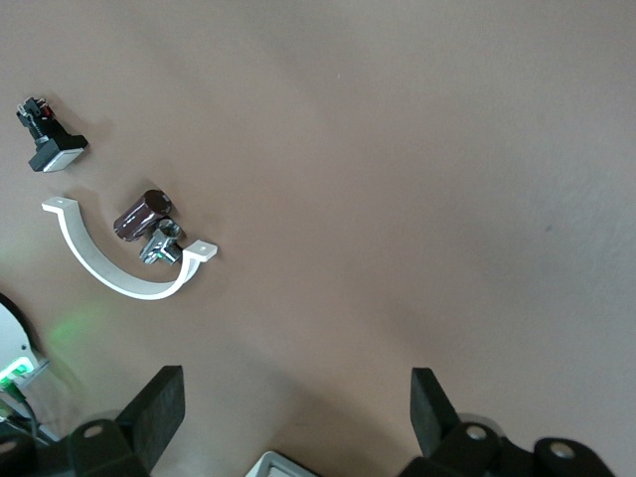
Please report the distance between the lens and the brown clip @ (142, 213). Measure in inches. 14.8 inches
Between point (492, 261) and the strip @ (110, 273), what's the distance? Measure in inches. 16.1 inches
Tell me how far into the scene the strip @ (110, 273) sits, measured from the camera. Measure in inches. 17.5 inches
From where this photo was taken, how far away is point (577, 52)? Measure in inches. 9.8 inches
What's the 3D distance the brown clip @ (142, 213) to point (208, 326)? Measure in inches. 6.3 inches
